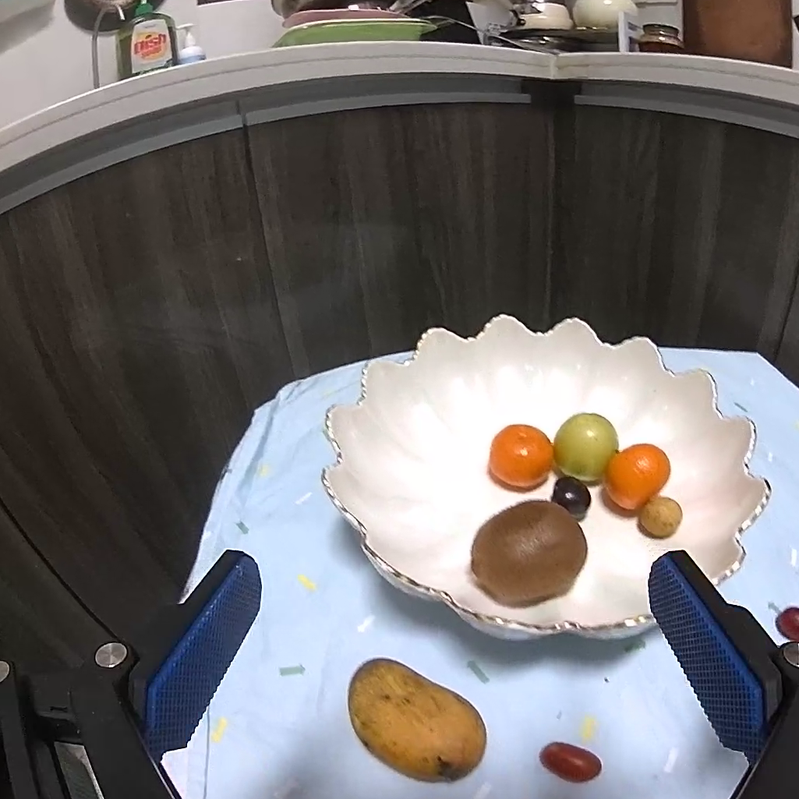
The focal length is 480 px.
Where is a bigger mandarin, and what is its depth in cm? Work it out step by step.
Position in the image: (522, 456)
Opposite edges: (517, 489), (525, 424)
Apparent size = sqrt((525 - 517)^2 + (489 - 424)^2) = 65 px
Real size ≈ 4.4 cm
Distance from the camera = focal length * real size / apparent size = 480 * 4.4 / 65 = 32.5 cm
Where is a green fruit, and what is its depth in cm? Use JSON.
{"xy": [587, 442], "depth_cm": 31.5}
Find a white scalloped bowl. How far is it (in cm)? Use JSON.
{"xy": [410, 478], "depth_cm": 33.7}
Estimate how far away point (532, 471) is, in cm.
31.9
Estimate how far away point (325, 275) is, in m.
0.508
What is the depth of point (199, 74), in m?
0.299
